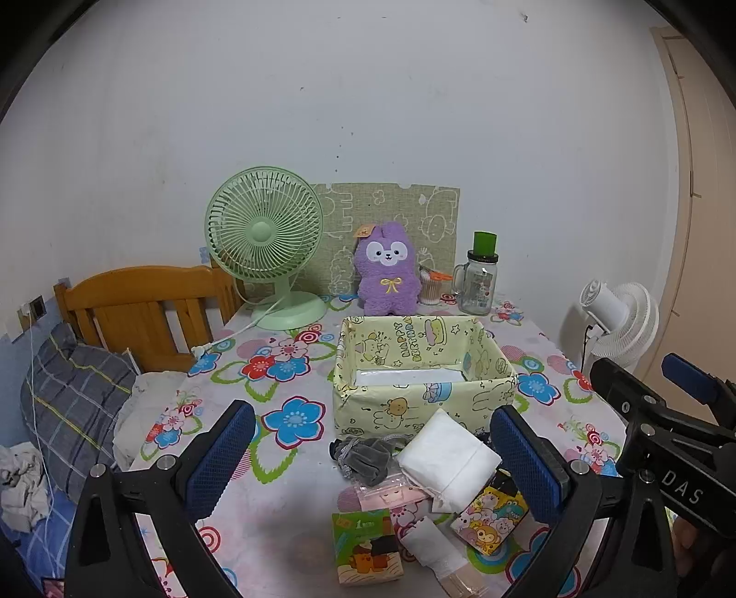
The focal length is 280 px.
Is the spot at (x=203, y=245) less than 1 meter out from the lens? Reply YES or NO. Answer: YES
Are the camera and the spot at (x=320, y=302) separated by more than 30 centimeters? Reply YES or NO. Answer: YES
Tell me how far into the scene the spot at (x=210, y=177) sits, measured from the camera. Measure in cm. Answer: Its depth is about 56.8 centimeters.
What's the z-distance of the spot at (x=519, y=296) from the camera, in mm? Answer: I'd say 764 millimeters.
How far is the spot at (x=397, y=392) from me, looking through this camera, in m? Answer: About 0.258 meters from the camera.
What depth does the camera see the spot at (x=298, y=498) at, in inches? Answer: Roughly 9.6 inches.
